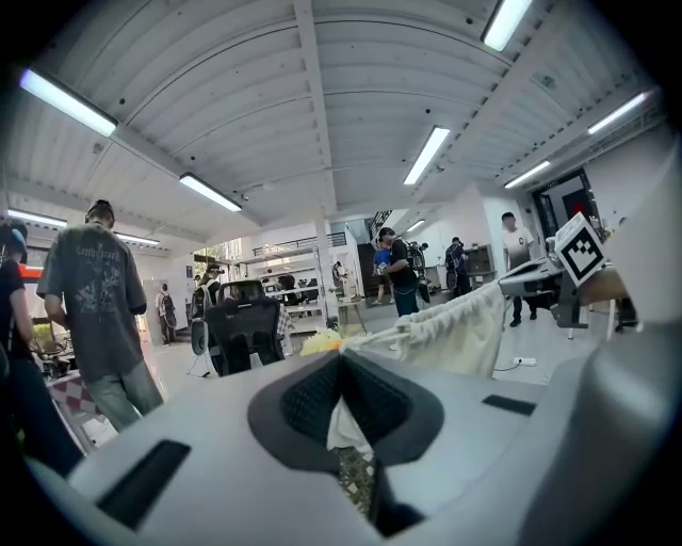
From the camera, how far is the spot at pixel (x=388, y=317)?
3.68 m.

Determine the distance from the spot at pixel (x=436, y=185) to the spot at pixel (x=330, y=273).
3.12 m.

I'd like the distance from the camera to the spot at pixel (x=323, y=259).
3.63 m.

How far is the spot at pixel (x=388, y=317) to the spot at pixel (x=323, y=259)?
2.07 m.

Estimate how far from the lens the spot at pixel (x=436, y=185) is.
2.97 m.

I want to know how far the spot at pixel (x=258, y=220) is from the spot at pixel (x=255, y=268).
1.17 m.

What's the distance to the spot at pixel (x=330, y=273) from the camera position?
3.63 m.

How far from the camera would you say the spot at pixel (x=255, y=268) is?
3.71 m.

